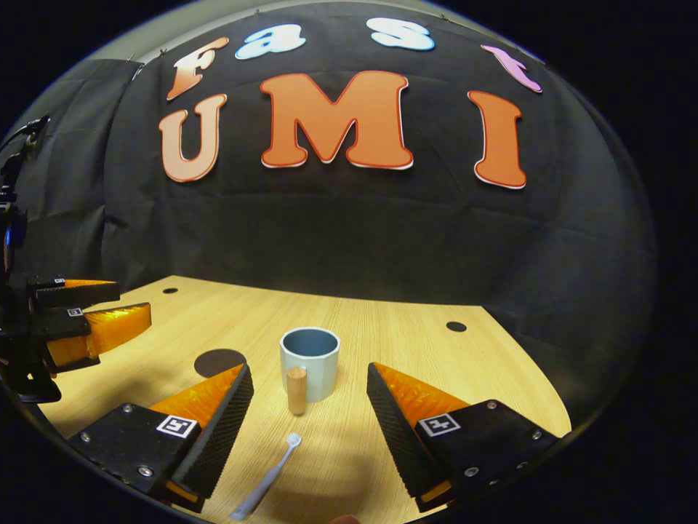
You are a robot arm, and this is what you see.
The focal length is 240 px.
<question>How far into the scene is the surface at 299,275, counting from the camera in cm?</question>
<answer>66.5 centimetres</answer>
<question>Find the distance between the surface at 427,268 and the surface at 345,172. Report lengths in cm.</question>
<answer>35.5 centimetres</answer>
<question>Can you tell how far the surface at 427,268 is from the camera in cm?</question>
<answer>61.5 centimetres</answer>
